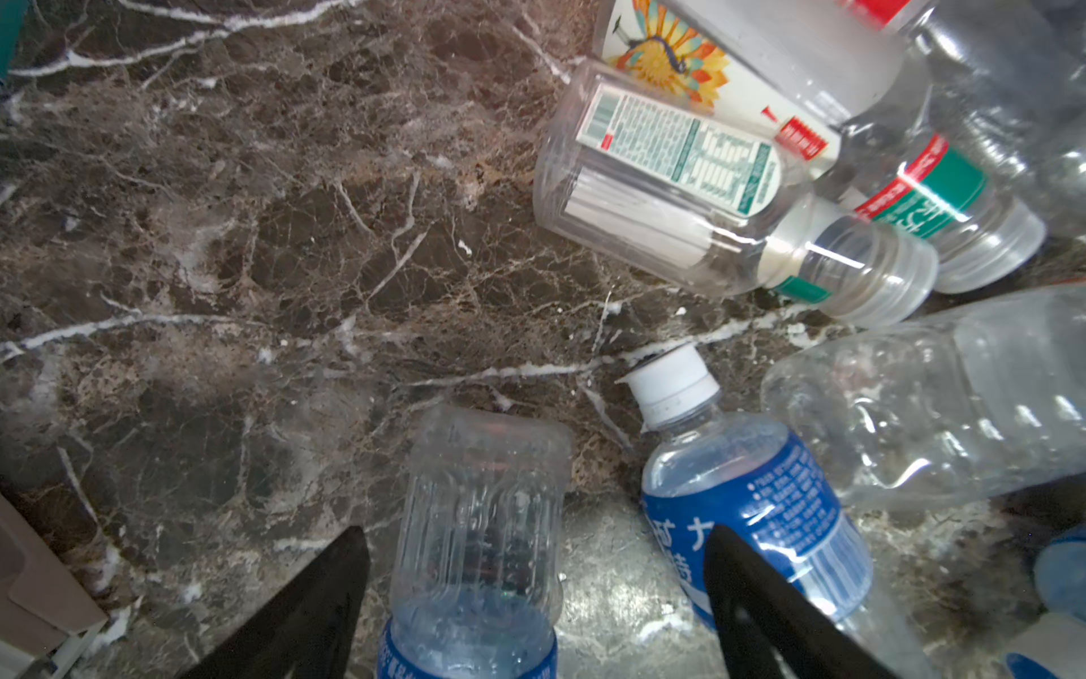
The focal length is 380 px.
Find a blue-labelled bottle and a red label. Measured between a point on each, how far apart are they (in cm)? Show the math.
Blue-labelled bottle: pixel (733, 472), depth ≈ 12.5 cm
Red label: pixel (797, 137), depth ≈ 15.8 cm
Difference across the image ≈ 12.6 cm
Depth difference = 15.8 − 12.5 = 3.3 cm
Distance = √(difference across the image² + depth difference²) = √(12.6² + 3.3²) = 13.0 cm
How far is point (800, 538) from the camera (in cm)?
11.7
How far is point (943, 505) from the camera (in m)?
0.127
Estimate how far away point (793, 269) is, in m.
0.157
